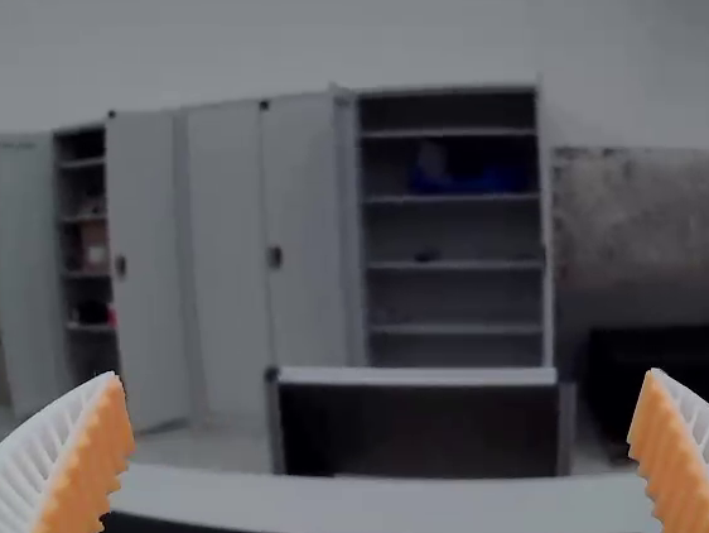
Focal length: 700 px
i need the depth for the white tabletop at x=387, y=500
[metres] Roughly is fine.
Approx. 1.12 m
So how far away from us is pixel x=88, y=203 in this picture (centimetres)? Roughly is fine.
Approx. 433 cm
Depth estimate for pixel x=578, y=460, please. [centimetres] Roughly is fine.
Approx. 312 cm
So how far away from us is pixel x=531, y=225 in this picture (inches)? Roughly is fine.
Approx. 150 in
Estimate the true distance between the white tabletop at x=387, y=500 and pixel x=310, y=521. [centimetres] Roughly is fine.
Approx. 15 cm
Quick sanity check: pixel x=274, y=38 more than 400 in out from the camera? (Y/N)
N
